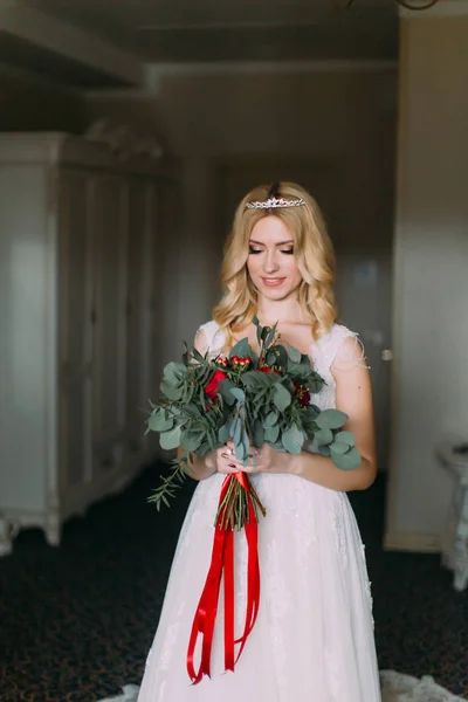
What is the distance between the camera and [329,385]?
2.57 m

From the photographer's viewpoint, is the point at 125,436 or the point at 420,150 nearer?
the point at 420,150

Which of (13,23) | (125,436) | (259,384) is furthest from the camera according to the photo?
(125,436)

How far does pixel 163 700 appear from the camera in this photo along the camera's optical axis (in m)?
2.55

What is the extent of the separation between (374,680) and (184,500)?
3.71 meters

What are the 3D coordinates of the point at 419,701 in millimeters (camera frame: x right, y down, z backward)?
(657, 1241, -3469)

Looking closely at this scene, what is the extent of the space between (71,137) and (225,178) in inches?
92.4

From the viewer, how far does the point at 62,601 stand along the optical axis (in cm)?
448

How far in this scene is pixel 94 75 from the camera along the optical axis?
6.51m

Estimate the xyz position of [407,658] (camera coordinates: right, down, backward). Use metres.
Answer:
(0.70, 1.23, -3.92)

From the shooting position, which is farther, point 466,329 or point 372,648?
point 466,329

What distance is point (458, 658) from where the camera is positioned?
12.9ft

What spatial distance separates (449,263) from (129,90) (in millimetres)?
3272

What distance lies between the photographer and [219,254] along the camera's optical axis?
7.39m

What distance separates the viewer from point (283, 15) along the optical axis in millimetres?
5285

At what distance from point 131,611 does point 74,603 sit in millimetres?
289

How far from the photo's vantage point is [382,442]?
7219 mm

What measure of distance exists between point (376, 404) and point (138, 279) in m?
1.97

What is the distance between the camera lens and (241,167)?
7.28 meters

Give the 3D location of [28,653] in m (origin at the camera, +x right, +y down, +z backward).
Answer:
(-0.82, 1.21, -3.91)

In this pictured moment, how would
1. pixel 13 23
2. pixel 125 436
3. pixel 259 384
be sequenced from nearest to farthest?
pixel 259 384
pixel 13 23
pixel 125 436

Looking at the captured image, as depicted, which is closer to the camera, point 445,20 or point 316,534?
point 316,534

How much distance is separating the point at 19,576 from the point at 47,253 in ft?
5.44
